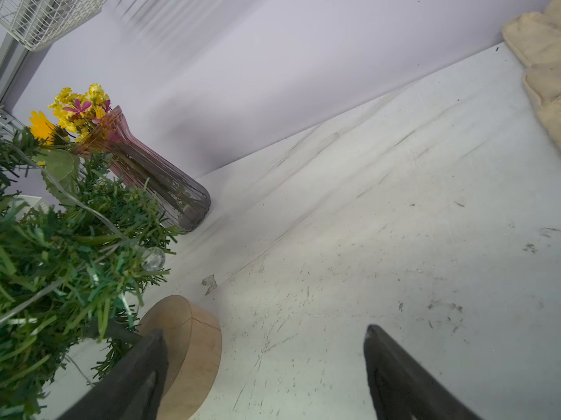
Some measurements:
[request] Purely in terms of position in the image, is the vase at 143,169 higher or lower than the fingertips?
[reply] Higher
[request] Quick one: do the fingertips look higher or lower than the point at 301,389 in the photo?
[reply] Higher
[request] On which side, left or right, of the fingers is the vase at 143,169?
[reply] Left
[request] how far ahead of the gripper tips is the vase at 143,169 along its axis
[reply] Roughly 306 mm
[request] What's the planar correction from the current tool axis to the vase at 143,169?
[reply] 198 mm left; 37 mm down
